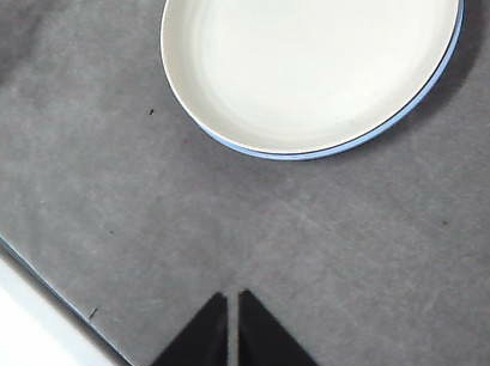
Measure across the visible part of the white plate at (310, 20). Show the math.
True span ≈ 20.6 cm
Edge pixels: (161, 27), (460, 27)
Span in pixels = 460 - 161 = 299 px
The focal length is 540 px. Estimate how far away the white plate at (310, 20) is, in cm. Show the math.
Depth = focal length * true span / span in pixels = 540 * 20.6 / 299 = 37.2 cm
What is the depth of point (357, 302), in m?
0.321
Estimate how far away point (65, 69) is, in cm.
47.5
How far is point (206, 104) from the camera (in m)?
0.388
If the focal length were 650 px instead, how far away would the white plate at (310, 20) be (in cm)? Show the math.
Depth = focal length * true span / span in pixels = 650 * 20.6 / 299 = 44.8 cm
